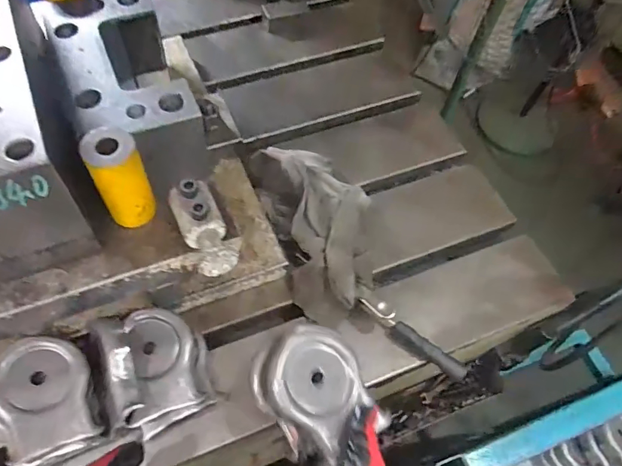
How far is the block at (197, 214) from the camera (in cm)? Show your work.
Edge pixels: (183, 179), (211, 247)
Real size ≈ 7.6 cm
Size in the image = √((211 - 183)² + (247 - 179)²) = 74 px
Focal length ≈ 460 px
Depth = focal length · real size / size in the image = 460 · 7.6 / 74 = 47.2 cm
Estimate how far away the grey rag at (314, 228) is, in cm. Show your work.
Edge pixels: (271, 146), (349, 311)
Real size ≈ 24.5 cm
Size in the image = √((349 - 271)² + (311 - 146)²) = 183 px
Depth = focal length · real size / size in the image = 460 · 24.5 / 183 = 61.6 cm
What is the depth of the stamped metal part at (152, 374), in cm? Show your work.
Edge pixels: (137, 310), (161, 432)
Real size ≈ 14.0 cm
Size in the image = √((161 - 137)² + (432 - 310)²) = 124 px
Depth = focal length · real size / size in the image = 460 · 14.0 / 124 = 51.9 cm
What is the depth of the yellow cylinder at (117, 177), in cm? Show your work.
Edge pixels: (97, 128), (145, 225)
Real size ≈ 11.0 cm
Size in the image = √((145 - 97)² + (225 - 128)²) = 108 px
Depth = focal length · real size / size in the image = 460 · 11.0 / 108 = 46.9 cm
